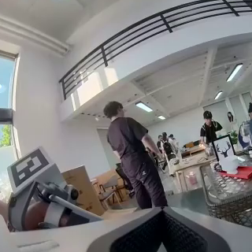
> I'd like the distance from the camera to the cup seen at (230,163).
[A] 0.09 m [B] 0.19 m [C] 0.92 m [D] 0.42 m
[D]
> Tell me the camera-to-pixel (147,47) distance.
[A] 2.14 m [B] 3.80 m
[A]
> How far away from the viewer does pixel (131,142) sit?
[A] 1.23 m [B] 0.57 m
[A]
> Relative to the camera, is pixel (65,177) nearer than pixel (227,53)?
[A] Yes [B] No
[A]
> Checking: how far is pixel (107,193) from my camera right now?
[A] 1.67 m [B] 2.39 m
[B]
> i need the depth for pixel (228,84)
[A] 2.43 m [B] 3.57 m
[B]
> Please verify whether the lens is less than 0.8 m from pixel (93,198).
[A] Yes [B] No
[B]
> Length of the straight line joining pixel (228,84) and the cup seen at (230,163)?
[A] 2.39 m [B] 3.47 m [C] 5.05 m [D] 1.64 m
[C]
